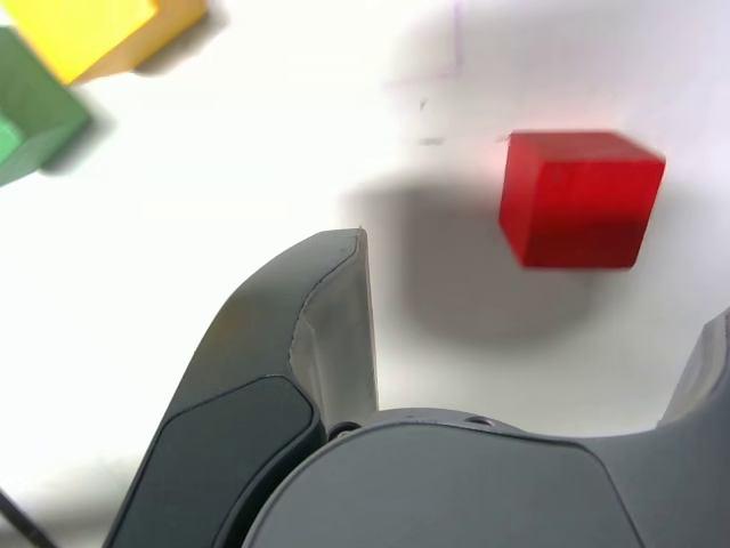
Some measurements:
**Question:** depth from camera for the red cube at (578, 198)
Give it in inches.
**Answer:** 5.7

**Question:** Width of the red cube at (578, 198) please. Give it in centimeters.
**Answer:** 5.3

